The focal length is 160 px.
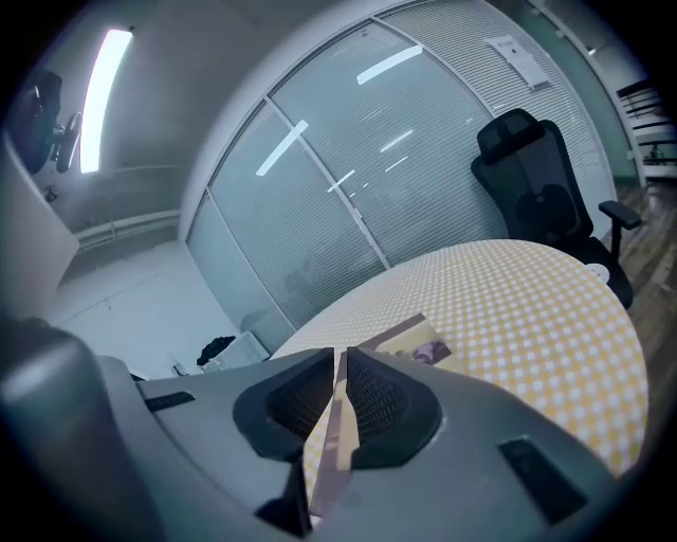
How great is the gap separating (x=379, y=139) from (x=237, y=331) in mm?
2655

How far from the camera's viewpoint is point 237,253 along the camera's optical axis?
1454 millimetres

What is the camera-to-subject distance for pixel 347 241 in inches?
41.88

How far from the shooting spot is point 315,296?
51.30 inches

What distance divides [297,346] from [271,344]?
1.490 m

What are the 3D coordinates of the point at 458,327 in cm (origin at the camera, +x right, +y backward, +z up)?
(21.0, -23.6, -10.2)

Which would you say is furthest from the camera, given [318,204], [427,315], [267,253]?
[267,253]

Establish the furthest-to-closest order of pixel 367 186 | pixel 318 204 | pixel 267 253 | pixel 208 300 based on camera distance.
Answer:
pixel 208 300
pixel 267 253
pixel 318 204
pixel 367 186

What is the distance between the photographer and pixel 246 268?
1470 millimetres

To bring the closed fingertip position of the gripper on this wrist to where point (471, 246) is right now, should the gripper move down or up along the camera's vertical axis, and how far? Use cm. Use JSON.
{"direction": "up", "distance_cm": 13.4}

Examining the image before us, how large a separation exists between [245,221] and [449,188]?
61.31 inches

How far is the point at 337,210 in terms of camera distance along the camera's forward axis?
1013mm

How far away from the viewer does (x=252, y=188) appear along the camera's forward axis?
3.807ft

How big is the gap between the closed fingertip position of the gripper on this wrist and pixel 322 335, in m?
0.507

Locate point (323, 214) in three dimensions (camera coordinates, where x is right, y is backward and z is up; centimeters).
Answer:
(-11.2, -105.2, 37.7)

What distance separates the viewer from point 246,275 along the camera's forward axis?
1507 mm

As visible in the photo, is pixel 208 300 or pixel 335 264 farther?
pixel 208 300

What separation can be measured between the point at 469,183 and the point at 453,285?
769mm

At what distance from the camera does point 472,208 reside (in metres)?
0.731

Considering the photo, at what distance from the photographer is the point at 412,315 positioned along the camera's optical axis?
14.13 inches

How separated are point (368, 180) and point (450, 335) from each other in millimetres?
920

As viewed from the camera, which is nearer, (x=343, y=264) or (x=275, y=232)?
(x=343, y=264)

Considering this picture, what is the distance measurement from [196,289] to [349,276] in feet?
7.142

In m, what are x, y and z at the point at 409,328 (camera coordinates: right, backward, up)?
(0.107, -0.225, -0.090)

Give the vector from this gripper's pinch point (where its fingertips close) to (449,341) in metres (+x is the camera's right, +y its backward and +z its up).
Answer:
(0.191, -0.119, -0.068)

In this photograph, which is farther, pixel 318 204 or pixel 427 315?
pixel 318 204

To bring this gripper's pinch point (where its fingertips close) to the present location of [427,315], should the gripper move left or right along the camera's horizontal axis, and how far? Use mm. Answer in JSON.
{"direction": "right", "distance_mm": 202}
